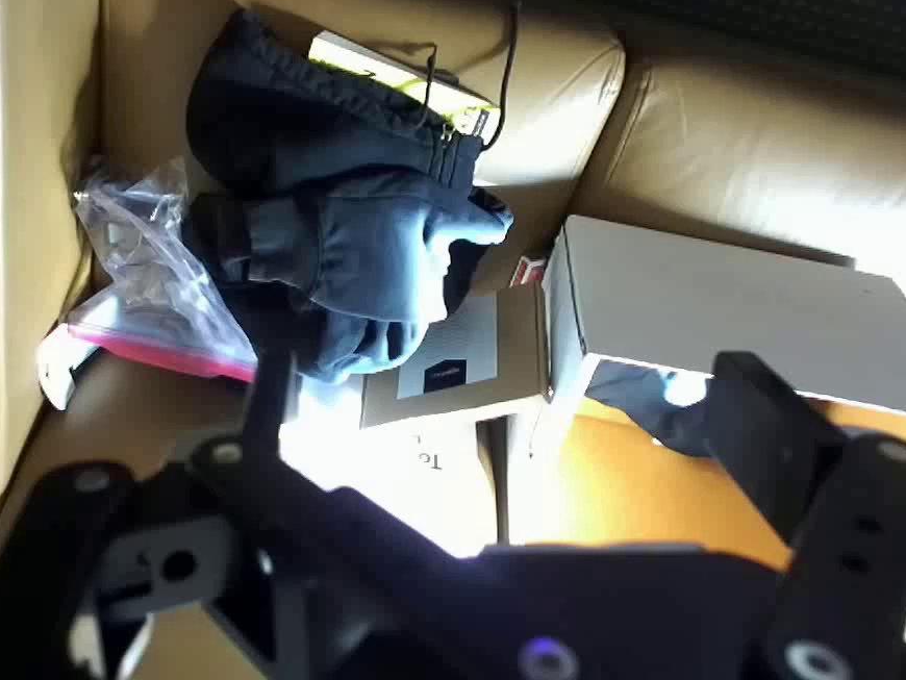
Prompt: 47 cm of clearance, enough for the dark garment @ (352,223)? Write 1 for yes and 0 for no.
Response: 1

